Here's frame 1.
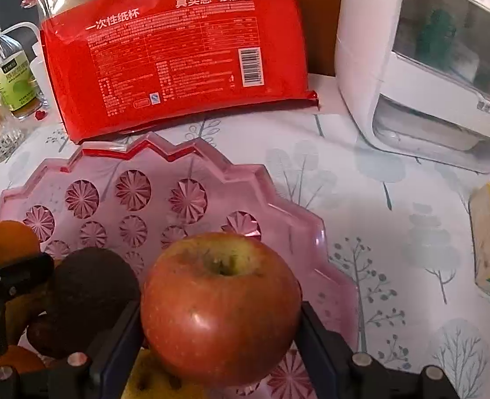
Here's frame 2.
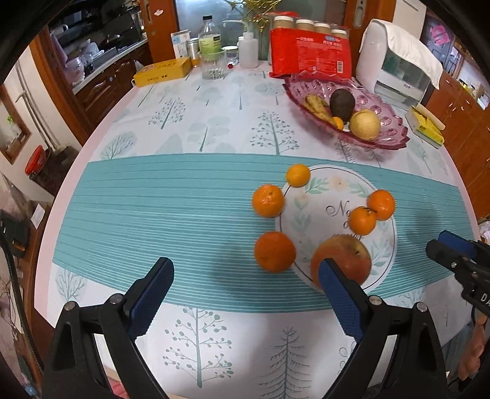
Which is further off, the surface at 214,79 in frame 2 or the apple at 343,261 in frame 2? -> The surface at 214,79 in frame 2.
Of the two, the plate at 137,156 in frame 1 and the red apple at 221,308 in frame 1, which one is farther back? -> The plate.
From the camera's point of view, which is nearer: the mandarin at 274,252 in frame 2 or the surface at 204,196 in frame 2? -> The mandarin at 274,252 in frame 2.
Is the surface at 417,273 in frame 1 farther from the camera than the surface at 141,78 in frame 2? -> Nope.
